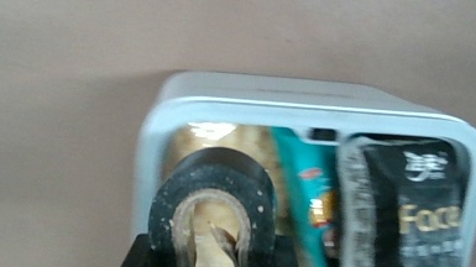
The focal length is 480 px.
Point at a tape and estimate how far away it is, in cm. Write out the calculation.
Position in the image: (210, 214)
Endpoints: (152, 248), (273, 248)
Apparent size = 273 − 152 = 121 px
Physical size ≈ 3.8 cm
Distance = focal length × physical size ÷ apparent size = 480 × 3.8 ÷ 121 = 15.1 cm
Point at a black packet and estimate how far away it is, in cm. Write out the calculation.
Position in the image: (403, 184)
Endpoints: (342, 227), (461, 223)
Apparent size = √((461 − 342)² + (227 − 223)²) = 119 px
Physical size ≈ 4.8 cm
Distance = focal length × physical size ÷ apparent size = 480 × 4.8 ÷ 119 = 19.4 cm
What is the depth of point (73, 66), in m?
0.290
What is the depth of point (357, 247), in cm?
20.0
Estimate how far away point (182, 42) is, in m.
0.295
